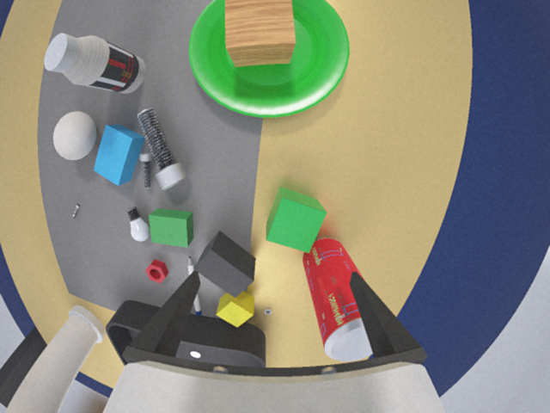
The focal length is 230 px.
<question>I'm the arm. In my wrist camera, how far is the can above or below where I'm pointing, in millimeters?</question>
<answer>down 39 millimeters</answer>
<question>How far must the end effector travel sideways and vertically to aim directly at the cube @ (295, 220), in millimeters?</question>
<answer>right 18 millimeters, then up 1 millimeter</answer>
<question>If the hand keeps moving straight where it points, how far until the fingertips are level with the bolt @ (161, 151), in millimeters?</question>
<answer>101 millimeters</answer>
